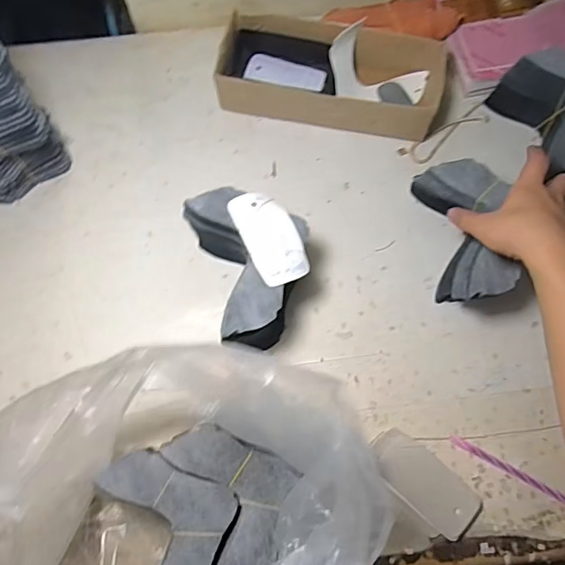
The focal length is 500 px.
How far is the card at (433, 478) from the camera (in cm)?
51.6
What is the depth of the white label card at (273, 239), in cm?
50.7
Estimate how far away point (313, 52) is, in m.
0.62
